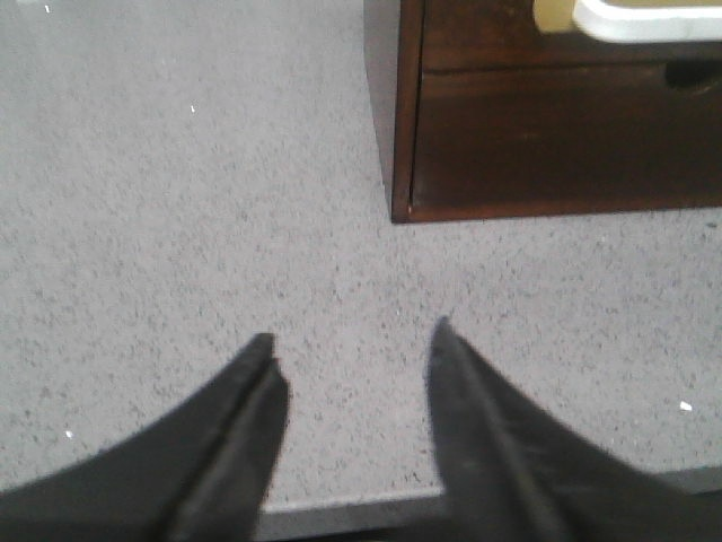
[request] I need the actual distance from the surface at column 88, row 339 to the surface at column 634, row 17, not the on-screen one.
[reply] Best guess: 13.1 inches.
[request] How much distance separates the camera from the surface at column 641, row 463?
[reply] It's 10.6 inches away.
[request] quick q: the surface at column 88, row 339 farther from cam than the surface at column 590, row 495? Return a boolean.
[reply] True
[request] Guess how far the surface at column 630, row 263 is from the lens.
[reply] Its depth is about 14.0 inches.
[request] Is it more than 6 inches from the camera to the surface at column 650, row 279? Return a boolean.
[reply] True
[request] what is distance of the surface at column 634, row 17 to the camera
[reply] About 10.2 inches from the camera.
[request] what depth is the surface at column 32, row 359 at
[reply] 12.4 inches from the camera.
